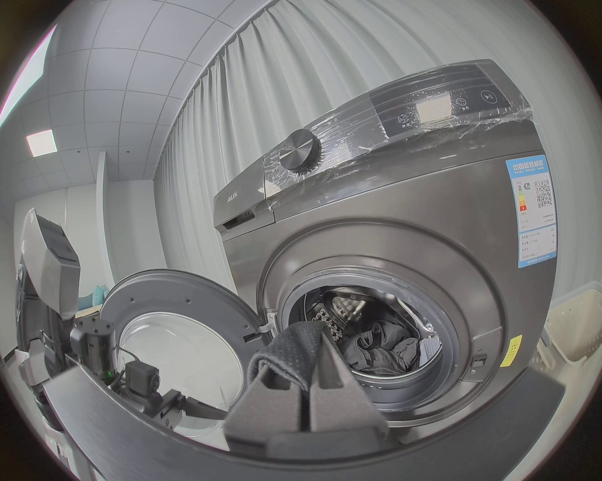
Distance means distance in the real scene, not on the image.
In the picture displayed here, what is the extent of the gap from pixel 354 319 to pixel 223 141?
1.405m

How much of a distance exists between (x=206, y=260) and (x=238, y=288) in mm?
1430

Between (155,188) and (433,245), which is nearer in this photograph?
(433,245)

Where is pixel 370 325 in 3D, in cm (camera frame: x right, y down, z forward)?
(21.9, 27.2, 45.8)

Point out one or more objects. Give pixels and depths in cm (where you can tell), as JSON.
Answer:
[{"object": "drum", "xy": [376, 342], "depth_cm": 40.4}, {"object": "garment", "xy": [285, 351]}]

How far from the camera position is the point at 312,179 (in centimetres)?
20.3

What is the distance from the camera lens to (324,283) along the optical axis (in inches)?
9.34

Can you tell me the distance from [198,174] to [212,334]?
1683mm

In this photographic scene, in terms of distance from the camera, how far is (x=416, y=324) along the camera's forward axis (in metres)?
0.410

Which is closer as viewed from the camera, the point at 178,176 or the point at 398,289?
the point at 398,289

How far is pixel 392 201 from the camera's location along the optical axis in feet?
0.522

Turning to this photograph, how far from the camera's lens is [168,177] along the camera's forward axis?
2190 mm

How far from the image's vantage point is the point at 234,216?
315 millimetres

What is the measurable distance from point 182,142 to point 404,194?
8.544 feet

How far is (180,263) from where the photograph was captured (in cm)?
223.8

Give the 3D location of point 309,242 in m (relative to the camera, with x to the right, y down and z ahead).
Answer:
(0.011, 0.004, 0.245)

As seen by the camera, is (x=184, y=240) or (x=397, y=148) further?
(x=184, y=240)

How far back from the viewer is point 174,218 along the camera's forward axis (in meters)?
2.119
